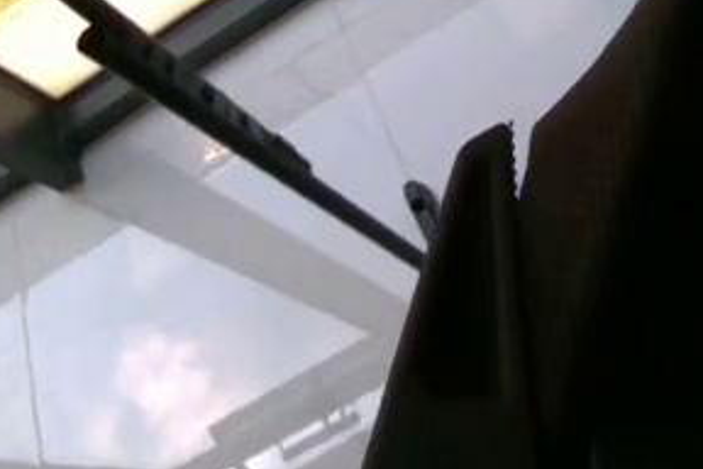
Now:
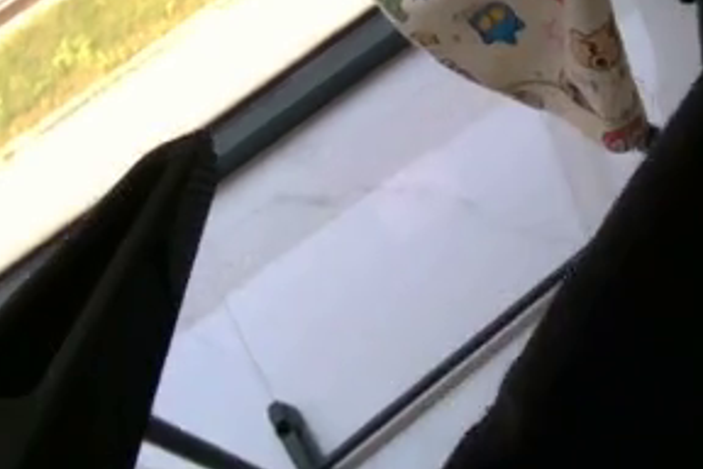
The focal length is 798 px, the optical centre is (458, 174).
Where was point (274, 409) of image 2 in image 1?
[409, 188]
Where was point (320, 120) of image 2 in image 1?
out of view
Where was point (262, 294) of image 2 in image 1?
[397, 77]
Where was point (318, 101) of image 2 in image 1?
out of view
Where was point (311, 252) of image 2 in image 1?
[447, 39]
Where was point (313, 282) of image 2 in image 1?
[449, 68]
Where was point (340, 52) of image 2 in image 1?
out of view
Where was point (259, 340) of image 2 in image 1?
[394, 121]
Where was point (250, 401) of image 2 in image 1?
[384, 178]
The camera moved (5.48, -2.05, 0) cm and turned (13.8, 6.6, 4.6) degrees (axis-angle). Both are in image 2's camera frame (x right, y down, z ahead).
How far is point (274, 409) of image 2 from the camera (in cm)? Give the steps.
Match in image 1: (409, 188)
Lens distortion: small
Corrected for the turn = (409, 188) rotated by (-13.8, -6.6, -4.6) degrees = (321, 395)
Shift in x = 321 - 274 = 47 px
Pixels from centre = 321 - 458 = -137 px
Depth = (focal length × move right - pixels from centre × move ahead) / shift = (798 × 5.48 - (-137) × 0) / 47 = (4373.04 - 0) / 47 = 4373.04 / 47 = 93.0 cm
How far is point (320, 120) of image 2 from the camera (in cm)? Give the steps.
Match in image 1: out of view, so can't triangulate
Depth ≈ 115.5 cm
